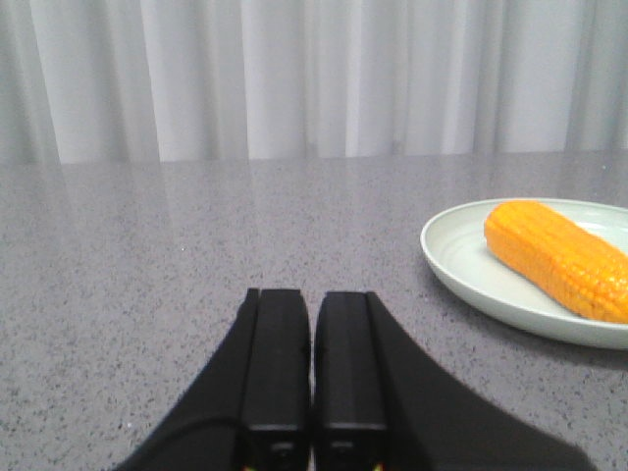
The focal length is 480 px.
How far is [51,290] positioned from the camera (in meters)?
0.355

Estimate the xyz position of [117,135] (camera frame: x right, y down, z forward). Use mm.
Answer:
(-299, -118, 733)

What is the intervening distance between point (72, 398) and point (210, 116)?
0.536 meters

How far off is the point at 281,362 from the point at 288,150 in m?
0.653

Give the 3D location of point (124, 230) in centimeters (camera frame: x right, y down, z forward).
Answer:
(-18.4, 1.6, 46.6)

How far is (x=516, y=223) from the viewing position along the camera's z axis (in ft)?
1.097

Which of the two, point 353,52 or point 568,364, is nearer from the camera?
point 568,364

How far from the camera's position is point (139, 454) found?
6.3 cm

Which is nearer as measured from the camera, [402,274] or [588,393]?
[588,393]

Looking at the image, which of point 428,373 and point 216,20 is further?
point 216,20

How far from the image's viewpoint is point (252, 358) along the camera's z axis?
86mm

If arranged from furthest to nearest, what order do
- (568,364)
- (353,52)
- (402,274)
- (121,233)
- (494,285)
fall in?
(353,52), (121,233), (402,274), (494,285), (568,364)

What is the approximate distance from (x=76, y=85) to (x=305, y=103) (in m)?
0.327

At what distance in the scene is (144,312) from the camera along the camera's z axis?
31.9 centimetres

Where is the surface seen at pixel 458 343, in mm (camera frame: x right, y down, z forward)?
(81, 73, 272)

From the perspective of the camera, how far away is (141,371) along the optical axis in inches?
10.31

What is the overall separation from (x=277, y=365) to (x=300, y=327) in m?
0.013

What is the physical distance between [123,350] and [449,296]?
0.676 ft

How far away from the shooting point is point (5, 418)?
23.2 centimetres

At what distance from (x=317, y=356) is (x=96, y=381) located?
20.6 cm

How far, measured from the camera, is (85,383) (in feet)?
0.836

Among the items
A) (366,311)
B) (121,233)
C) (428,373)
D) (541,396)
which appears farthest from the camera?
(121,233)

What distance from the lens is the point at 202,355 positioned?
0.272 metres
